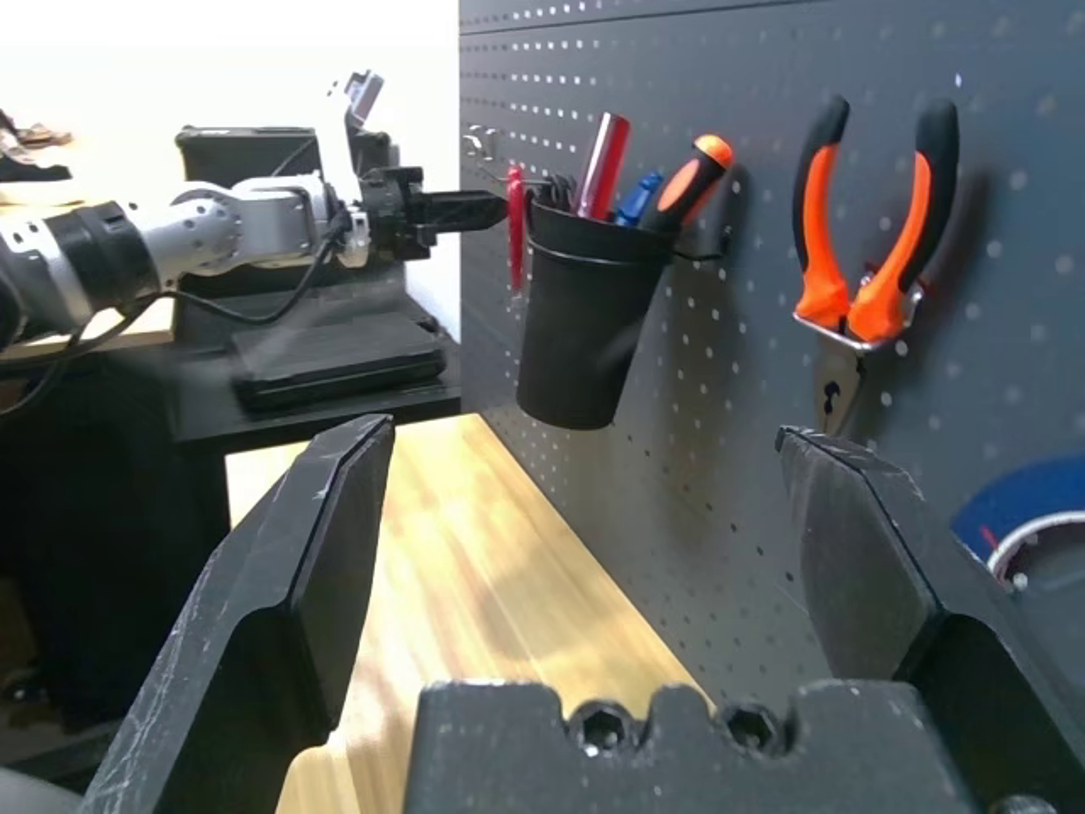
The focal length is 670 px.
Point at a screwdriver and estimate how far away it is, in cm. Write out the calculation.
Location: (690, 185)
Opposite edges: (659, 232), (722, 139)
Apparent size = sqrt((722 - 659)**2 + (232 - 139)**2) = 112 px
Physical size ~ 5.7 cm
Distance = focal length * physical size / apparent size = 670 * 5.7 / 112 = 34.1 cm
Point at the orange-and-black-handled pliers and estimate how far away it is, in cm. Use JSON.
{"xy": [875, 317], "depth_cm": 27.7}
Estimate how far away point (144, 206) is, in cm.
42.9
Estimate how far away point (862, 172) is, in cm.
29.7
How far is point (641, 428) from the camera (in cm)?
49.7
